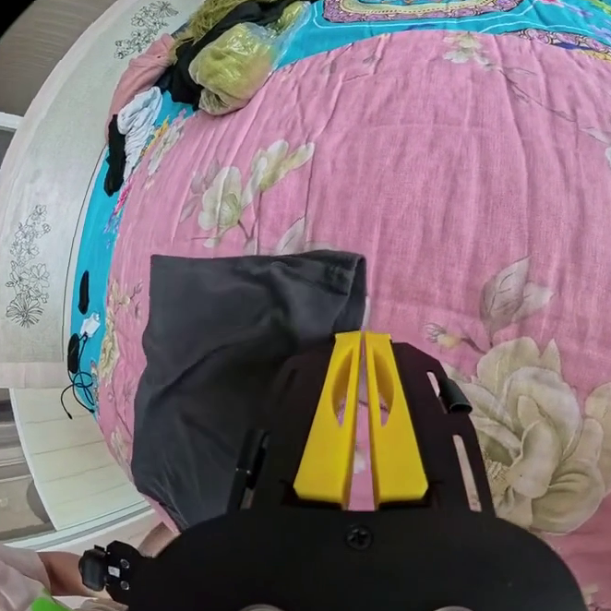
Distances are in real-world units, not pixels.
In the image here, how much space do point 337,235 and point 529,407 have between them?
0.186 metres

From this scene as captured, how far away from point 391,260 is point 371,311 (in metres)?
0.040

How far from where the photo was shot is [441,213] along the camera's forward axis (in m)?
0.155

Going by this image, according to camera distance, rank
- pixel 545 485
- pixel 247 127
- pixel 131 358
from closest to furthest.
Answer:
pixel 545 485 < pixel 247 127 < pixel 131 358

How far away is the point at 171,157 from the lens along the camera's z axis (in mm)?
414

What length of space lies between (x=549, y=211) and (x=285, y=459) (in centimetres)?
19.6

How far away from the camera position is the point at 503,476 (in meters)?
0.115

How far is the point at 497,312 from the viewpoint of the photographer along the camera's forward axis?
132 mm

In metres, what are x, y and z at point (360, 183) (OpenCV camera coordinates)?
(0.040, -0.097, 0.191)

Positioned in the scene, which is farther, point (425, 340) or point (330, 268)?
point (330, 268)

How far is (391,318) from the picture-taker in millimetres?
176

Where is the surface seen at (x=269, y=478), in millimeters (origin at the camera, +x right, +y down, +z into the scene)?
(-11, 44, 58)

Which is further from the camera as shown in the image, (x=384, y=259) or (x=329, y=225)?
(x=329, y=225)

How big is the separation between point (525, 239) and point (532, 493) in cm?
17.4

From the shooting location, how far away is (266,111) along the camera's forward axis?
27.9 cm

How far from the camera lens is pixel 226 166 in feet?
0.967

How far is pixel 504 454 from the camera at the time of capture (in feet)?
0.387

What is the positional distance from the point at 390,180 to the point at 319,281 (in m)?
0.094

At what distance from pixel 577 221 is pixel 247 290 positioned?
0.853ft

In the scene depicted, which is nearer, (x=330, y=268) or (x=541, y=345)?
(x=541, y=345)

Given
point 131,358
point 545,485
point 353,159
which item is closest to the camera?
point 545,485

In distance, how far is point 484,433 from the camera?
0.130 m

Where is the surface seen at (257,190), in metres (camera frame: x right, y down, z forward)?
(-0.052, -0.117, 0.256)
